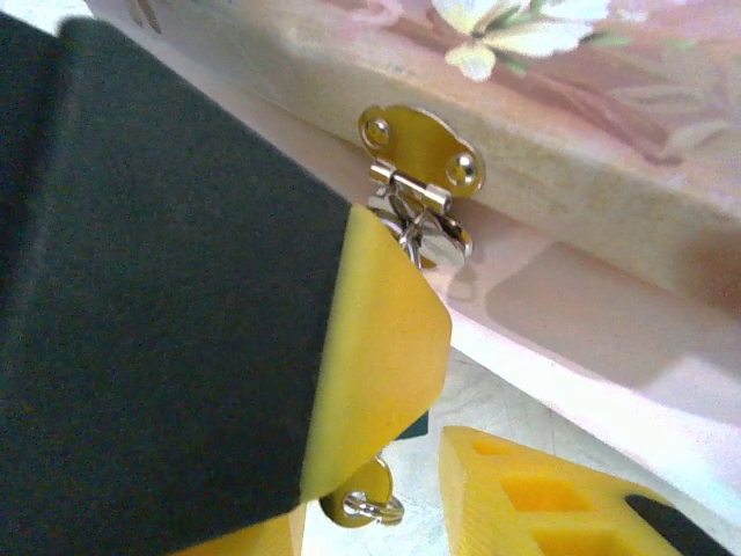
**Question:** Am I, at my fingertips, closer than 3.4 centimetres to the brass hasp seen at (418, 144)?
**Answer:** No.

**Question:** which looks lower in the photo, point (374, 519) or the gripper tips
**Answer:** Point (374, 519).

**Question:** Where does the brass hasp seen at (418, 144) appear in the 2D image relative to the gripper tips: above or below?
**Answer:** Above.

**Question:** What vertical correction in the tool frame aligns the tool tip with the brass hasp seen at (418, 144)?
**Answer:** 6.0 centimetres up.

